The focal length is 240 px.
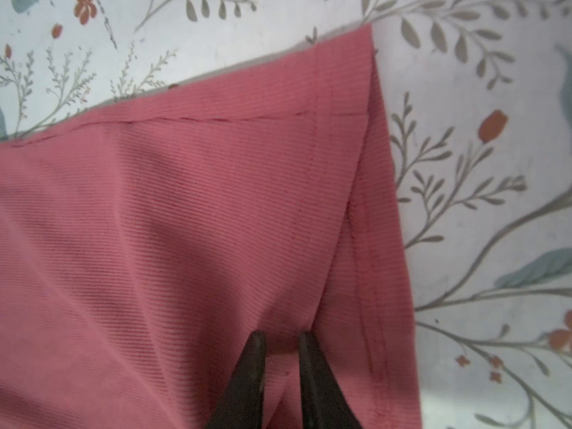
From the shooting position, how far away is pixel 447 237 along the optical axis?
0.282ft

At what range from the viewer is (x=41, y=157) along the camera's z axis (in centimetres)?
12.9

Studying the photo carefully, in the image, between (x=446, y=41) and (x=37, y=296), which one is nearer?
(x=446, y=41)

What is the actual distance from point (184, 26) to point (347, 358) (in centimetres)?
15.0

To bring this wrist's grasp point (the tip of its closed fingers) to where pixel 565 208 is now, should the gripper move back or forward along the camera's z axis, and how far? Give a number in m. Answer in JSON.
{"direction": "back", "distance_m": 0.019}

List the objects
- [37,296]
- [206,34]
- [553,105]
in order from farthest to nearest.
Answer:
[37,296]
[206,34]
[553,105]

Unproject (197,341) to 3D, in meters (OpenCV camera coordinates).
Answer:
(-0.038, 0.052, 0.105)

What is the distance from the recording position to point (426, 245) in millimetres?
88

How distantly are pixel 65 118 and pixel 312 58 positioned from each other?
0.450 ft

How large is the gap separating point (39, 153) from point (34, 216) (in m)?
0.033

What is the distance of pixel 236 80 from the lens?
97mm

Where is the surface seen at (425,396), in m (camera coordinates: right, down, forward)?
(0.053, 0.065, 0.093)

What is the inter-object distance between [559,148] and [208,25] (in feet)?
0.443

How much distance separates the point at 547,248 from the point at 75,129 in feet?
0.673

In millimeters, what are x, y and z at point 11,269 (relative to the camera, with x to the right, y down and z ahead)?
(-161, 30, 139)

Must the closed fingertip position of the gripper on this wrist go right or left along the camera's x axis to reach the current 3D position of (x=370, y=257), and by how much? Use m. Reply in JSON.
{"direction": "right", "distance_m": 0.034}

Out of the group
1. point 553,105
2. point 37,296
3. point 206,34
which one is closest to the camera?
point 553,105

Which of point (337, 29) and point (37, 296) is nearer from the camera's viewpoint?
point (337, 29)

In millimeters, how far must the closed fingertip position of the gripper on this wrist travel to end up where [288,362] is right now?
10

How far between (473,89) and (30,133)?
219mm

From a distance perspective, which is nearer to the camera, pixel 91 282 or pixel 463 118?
pixel 463 118

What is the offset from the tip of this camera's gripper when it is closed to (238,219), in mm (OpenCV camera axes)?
(-18, -46, 5)

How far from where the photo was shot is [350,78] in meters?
0.085

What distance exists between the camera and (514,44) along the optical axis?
0.247 ft

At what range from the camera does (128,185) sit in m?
0.103

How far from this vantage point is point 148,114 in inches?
4.31

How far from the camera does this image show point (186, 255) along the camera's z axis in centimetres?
10.5
